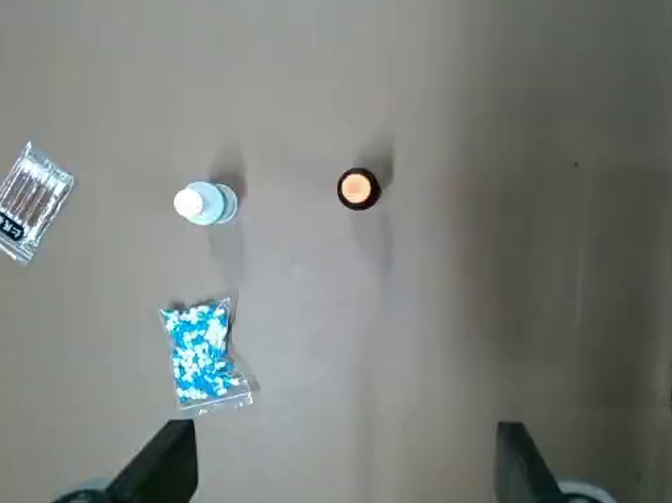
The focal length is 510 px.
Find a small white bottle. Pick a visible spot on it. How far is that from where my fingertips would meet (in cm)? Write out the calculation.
Where the fingertips would meet: pixel (349, 429), depth ~ 15.6 cm
Small white bottle: pixel (203, 203), depth ~ 52.3 cm
Ahead = object depth - fingertip depth = 52.3 - 15.6 = 36.7 cm
Right of the fingertips ~ -16.9 cm
Down from the fingertips ~ -11.3 cm
Distance = sqrt(ahead**2 + right**2 + down**2) = sqrt(36.7**2 + (-16.9)**2 + (-11.3)**2) = 42.0 cm
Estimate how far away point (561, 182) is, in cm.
59.8
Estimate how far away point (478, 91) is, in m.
0.589
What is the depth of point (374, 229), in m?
0.608
